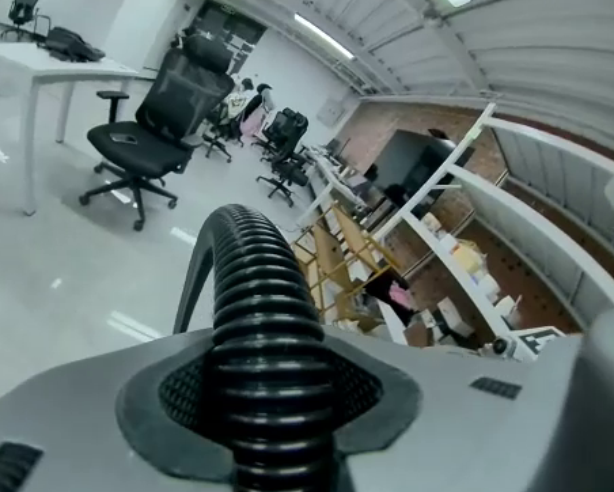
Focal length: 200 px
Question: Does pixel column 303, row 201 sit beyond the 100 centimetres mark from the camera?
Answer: yes

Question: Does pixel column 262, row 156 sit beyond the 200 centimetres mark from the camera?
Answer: yes

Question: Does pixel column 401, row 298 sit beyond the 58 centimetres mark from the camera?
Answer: yes

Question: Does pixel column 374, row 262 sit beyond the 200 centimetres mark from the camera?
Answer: no

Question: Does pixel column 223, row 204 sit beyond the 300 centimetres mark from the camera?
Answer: no

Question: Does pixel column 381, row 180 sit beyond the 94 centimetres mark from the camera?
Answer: yes

